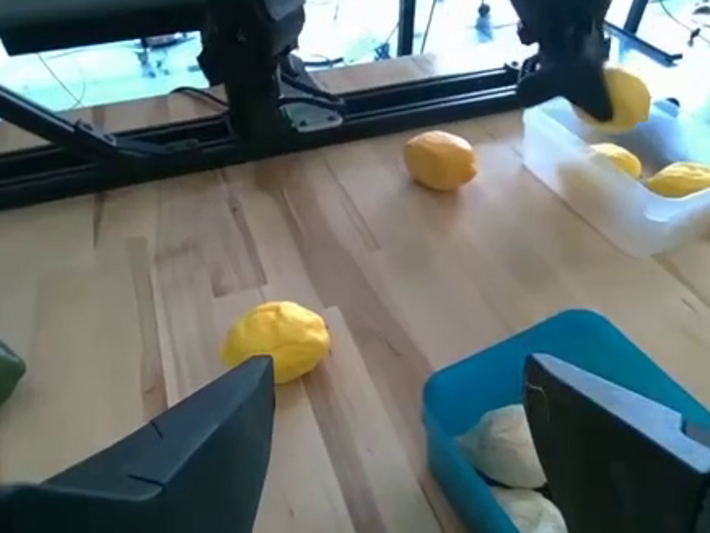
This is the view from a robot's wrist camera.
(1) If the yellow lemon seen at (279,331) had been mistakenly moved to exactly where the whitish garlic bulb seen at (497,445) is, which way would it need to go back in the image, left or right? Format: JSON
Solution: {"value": "left"}
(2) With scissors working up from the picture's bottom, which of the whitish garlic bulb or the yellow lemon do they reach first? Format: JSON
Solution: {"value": "the whitish garlic bulb"}
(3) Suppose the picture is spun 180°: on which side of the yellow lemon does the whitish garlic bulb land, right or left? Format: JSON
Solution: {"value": "left"}
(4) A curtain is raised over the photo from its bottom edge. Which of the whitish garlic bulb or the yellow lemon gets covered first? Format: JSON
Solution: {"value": "the whitish garlic bulb"}
